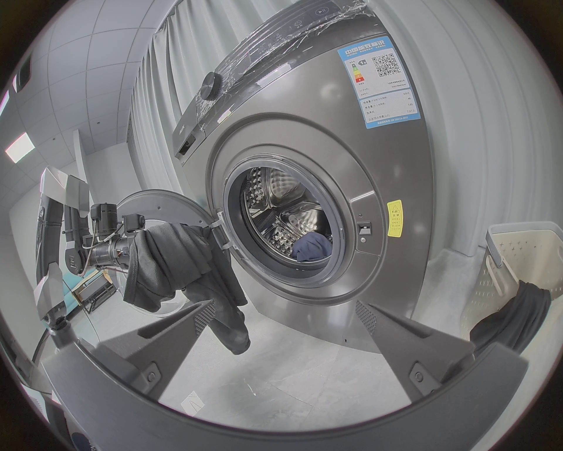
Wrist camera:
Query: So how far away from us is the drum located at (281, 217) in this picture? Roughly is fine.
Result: 71 cm.
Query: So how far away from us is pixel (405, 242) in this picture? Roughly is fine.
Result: 18 cm.
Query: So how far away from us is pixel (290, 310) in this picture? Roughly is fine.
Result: 46 cm.
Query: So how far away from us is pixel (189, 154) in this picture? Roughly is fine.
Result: 37 cm.
